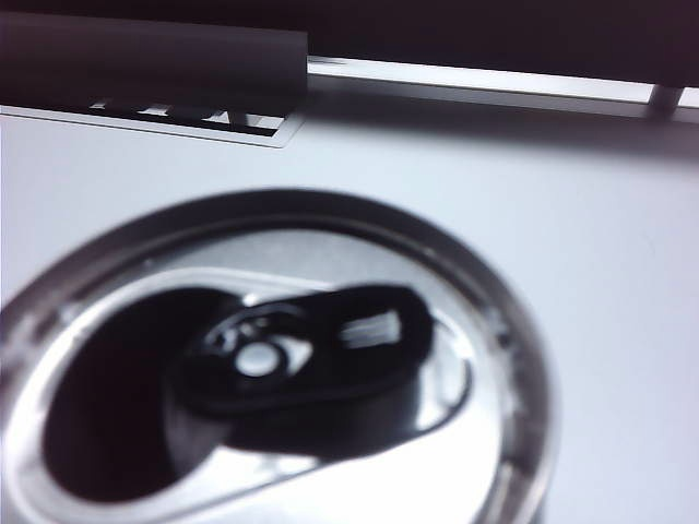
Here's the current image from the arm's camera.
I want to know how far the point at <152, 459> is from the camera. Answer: The image puts the point at <152, 459> at a depth of 19.4 centimetres.
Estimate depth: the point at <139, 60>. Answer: The range from the camera to the point at <139, 60> is 47.4 centimetres.
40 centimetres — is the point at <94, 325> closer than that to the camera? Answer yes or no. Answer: Yes.
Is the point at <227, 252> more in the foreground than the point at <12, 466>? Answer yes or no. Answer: No.
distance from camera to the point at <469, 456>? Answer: From the lens, the point at <469, 456> is about 19.5 centimetres away.
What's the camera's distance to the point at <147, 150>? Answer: The point at <147, 150> sits 38.3 centimetres from the camera.
